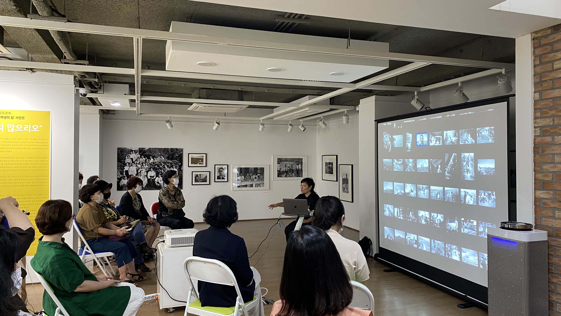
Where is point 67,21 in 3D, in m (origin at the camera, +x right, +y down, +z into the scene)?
(-1.94, -1.25, 3.48)

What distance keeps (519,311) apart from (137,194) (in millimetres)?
5290

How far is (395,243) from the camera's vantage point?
5828 millimetres

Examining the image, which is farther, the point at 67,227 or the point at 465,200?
the point at 465,200

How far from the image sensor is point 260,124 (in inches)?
395

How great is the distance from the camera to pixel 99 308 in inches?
109

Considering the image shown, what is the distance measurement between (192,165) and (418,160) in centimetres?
649

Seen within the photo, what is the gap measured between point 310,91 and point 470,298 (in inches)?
179

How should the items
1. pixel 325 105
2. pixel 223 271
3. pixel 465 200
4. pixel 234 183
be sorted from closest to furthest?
pixel 223 271, pixel 465 200, pixel 325 105, pixel 234 183

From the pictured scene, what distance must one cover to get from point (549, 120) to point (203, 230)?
9.59 ft

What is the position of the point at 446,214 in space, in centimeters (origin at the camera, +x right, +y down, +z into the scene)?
(210, 71, 482)

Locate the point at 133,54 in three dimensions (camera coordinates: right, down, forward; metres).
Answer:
(-1.91, -1.34, 4.97)

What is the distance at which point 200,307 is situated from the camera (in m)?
2.82

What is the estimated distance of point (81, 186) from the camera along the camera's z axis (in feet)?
21.3

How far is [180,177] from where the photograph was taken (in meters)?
10.1

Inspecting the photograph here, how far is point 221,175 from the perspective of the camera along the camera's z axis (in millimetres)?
10492

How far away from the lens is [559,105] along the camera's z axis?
3.00m

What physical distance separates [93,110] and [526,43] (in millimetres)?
8090

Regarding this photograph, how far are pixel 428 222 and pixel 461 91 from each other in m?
1.78

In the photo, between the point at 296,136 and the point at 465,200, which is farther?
the point at 296,136

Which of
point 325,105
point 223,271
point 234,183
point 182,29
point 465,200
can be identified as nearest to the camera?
point 223,271

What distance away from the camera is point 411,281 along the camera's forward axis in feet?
17.5

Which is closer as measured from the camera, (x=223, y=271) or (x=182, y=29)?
(x=223, y=271)
